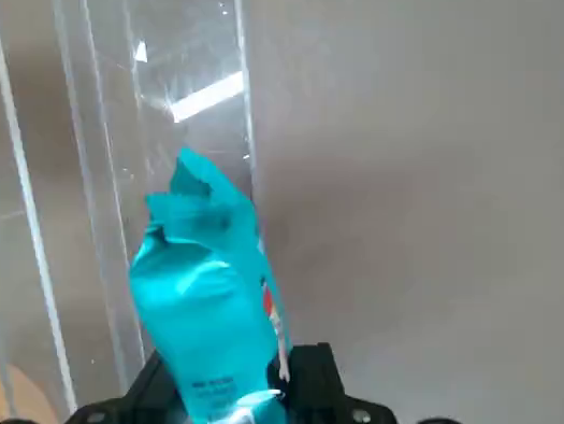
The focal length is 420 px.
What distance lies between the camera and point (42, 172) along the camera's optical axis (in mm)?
208

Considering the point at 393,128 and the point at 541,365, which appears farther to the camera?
the point at 541,365

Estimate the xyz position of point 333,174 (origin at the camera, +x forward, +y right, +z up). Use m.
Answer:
(0.214, 0.026, 0.019)

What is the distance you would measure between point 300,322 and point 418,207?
3.46 inches

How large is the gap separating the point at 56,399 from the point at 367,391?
178 mm

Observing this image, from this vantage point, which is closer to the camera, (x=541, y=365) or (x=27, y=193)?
(x=27, y=193)

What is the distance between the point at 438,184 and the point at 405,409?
0.427 feet

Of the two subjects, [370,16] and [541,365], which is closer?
[370,16]

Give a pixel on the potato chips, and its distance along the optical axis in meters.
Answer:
(211, 334), 0.100 meters

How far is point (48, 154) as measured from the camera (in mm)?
207

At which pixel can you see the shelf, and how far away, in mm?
[148, 107], 205 mm

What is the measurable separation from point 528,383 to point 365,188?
0.490 ft

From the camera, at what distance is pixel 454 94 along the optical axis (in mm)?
209

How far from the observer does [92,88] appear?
7.99 inches

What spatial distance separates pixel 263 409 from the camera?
10.9 centimetres

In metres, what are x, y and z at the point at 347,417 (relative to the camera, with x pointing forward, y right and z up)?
(0.097, 0.016, -0.049)

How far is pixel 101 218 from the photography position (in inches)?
8.39

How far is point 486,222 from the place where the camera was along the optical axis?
0.220 m

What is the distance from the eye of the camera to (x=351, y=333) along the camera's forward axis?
0.748 ft
